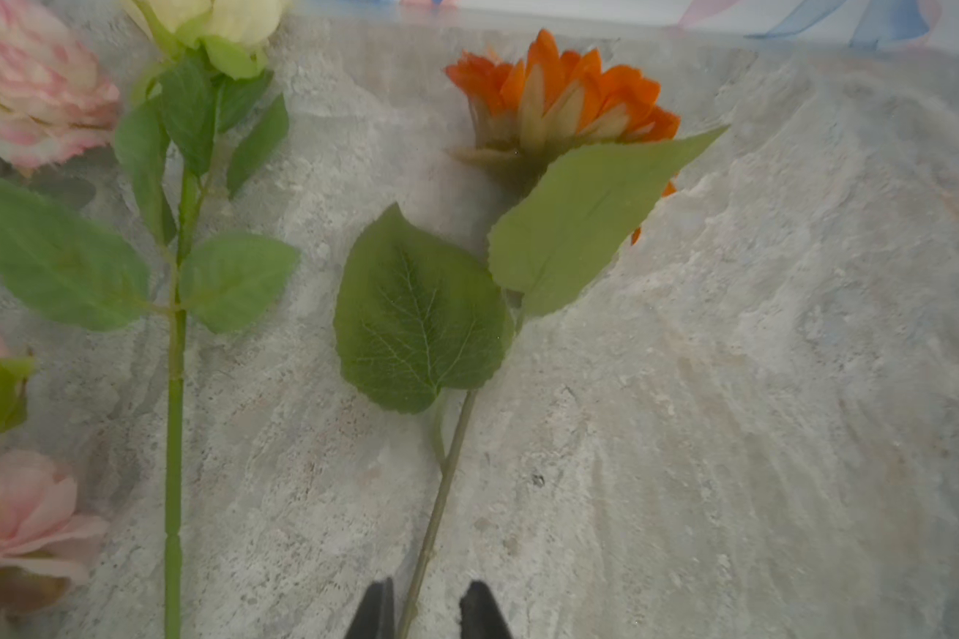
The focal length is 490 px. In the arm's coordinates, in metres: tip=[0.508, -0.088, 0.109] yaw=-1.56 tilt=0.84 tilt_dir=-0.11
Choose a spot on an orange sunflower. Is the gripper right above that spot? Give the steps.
Orange sunflower: at (564, 97)
Going straight down, the gripper lands at: (388, 572)
Offset right in the image ≈ 0.056 m
Offset up in the image ≈ 0.149 m
Image right, in the arm's axes = (cos(yaw), sin(yaw)) = (cos(-1.56), sin(-1.56)) = (0.011, -1.000)
Image up, in the arm's axes = (-sin(yaw), cos(yaw)) = (1.000, 0.011)
Move = offset right × image right + offset up × image up = 0.056 × (0.011, -1.000) + 0.149 × (1.000, 0.011) = (0.150, -0.054) m
New position = tip + move = (0.508, -0.088) + (0.150, -0.054) = (0.658, -0.142) m
Distance to move = √(0.150² + (-0.054)²) = 0.159 m
Lined up (within 0.02 m)? 0.159 ≥ 0.02, so no
